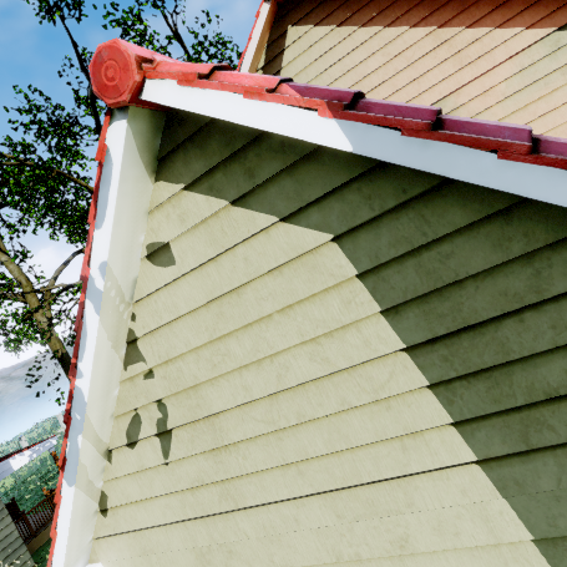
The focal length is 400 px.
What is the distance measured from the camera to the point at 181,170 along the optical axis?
264cm

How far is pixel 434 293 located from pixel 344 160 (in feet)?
2.92

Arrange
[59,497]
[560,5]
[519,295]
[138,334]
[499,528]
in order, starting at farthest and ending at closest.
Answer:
1. [560,5]
2. [59,497]
3. [138,334]
4. [499,528]
5. [519,295]

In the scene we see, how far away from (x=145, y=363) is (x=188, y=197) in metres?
1.38

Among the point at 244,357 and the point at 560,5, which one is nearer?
the point at 244,357

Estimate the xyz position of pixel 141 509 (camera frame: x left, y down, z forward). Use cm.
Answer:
(121, 193, 373)

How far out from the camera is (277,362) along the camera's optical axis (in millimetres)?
2711

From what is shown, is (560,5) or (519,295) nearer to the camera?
(519,295)

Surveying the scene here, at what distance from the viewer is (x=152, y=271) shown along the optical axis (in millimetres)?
2972

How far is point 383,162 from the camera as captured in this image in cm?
208

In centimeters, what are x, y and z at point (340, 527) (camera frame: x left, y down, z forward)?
(-40, 164, 282)

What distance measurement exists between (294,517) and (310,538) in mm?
175

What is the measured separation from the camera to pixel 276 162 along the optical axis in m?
2.33

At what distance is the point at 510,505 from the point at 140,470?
111 inches

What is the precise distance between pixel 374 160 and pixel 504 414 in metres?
1.56

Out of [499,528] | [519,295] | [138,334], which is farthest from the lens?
[138,334]

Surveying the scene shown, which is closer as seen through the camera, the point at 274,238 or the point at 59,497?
the point at 274,238

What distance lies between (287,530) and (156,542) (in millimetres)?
1401

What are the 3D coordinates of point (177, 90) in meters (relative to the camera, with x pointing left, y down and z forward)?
(0.58, -1.06, 2.15)

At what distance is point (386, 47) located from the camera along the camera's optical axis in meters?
6.25

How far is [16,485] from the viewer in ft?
95.1

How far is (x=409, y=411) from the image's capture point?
7.83ft

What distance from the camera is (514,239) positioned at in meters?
1.89
